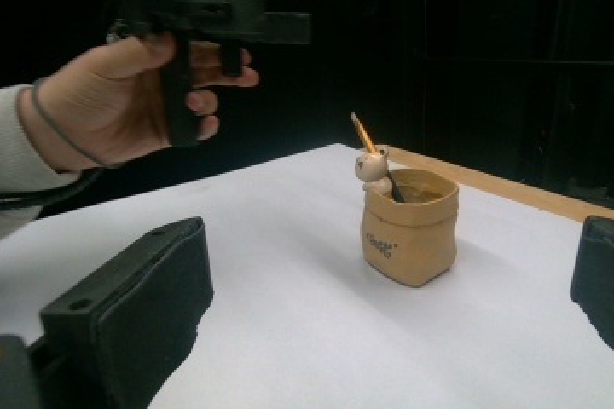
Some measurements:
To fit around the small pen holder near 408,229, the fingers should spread 76 mm.
